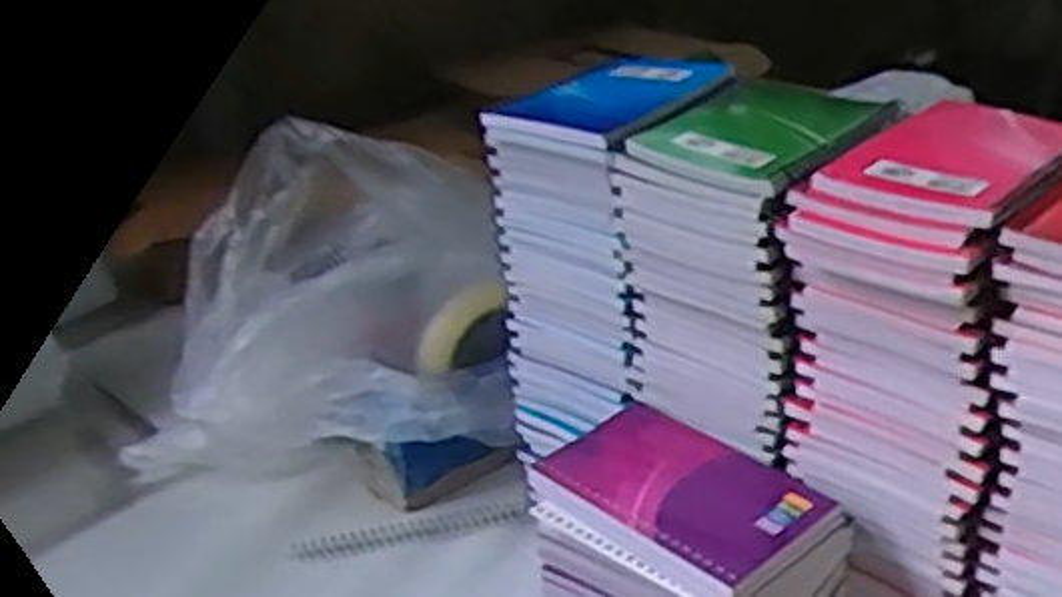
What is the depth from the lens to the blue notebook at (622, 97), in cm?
62.4
